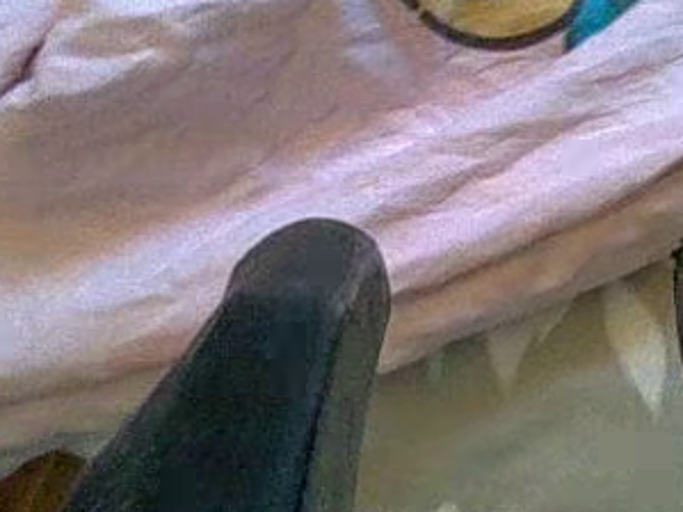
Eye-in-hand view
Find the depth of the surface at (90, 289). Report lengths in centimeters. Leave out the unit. 20.6
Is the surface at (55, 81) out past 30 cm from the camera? no
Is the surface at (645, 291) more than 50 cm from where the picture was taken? no
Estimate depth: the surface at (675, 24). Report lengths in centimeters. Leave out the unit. 19.7
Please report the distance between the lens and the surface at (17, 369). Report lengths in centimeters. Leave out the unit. 21.2
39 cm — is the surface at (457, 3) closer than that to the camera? yes
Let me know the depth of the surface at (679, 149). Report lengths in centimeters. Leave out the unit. 18.7
